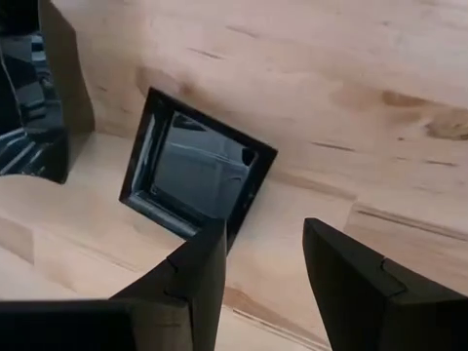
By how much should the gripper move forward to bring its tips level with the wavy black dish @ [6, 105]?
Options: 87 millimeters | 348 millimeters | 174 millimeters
87 millimeters
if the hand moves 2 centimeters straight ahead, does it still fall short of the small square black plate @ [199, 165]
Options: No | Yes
Yes
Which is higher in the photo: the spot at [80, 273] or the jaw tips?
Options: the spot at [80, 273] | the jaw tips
the jaw tips
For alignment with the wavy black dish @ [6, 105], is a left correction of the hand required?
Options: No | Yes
Yes
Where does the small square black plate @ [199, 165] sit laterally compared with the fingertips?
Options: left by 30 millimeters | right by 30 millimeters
left by 30 millimeters
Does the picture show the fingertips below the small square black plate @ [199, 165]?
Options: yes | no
yes
